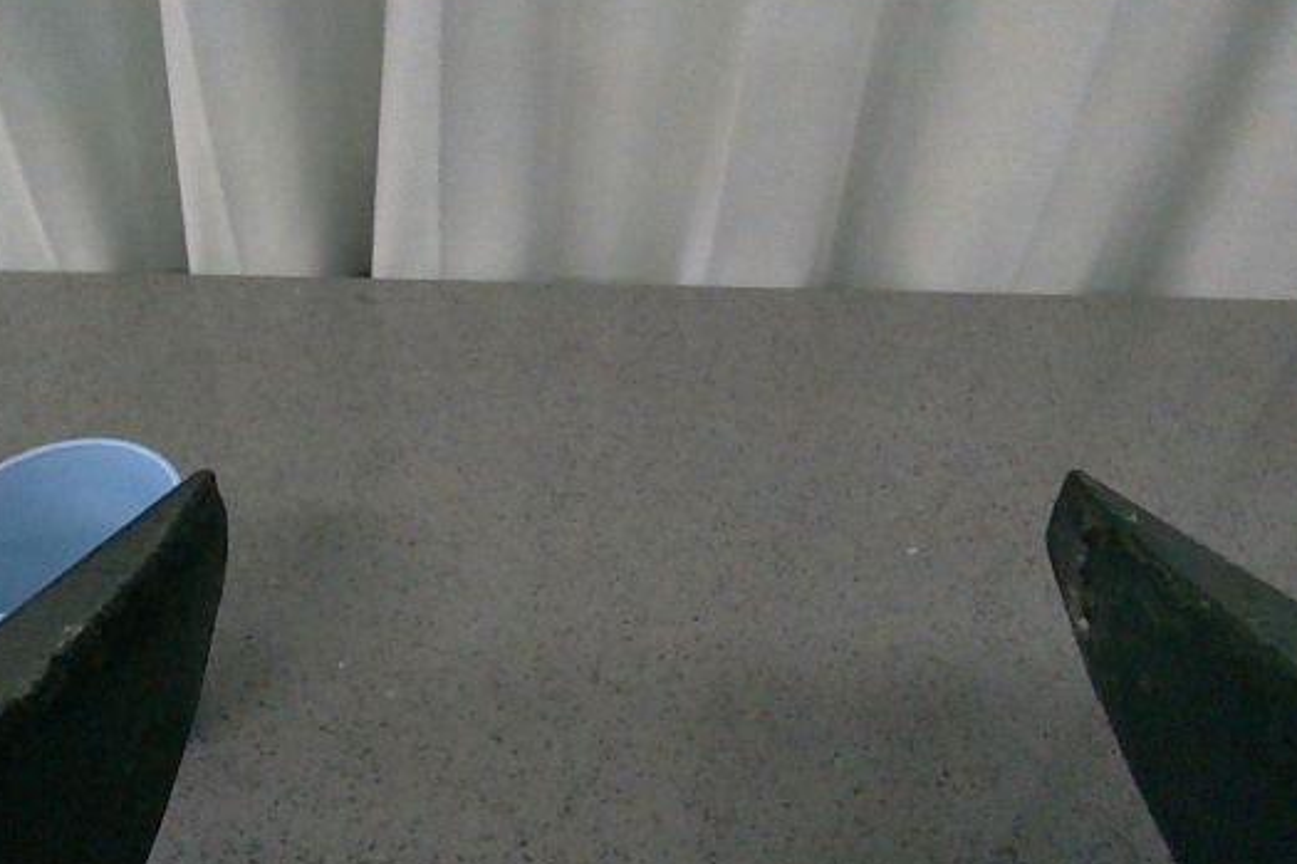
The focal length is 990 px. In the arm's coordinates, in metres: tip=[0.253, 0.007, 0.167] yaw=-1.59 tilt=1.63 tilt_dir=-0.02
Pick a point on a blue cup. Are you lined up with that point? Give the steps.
Blue cup: at (38, 531)
Where the gripper would land if lowered straight down: below the image
Gap right in the image ≈ -0.177 m
Gap up in the image ≈ 0.190 m
Image right, in the arm's axes = (cos(yaw), sin(yaw)) = (cos(-1.59), sin(-1.59)) = (-0.019, -1.000)
Image up, in the arm's axes = (-sin(yaw), cos(yaw)) = (1.000, -0.019)
Move = gap right * image right + gap up * image up = -0.177 * (-0.019, -1.000) + 0.190 * (1.000, -0.019) = (0.193, 0.173) m
Target = tip + move = (0.253, 0.007) + (0.193, 0.173) = (0.446, 0.180) m
Distance to move = sqrt(0.193^2 + 0.173^2) = 0.259 m
Lined up (within 0.02 m)? 0.259 >= 0.02, so no
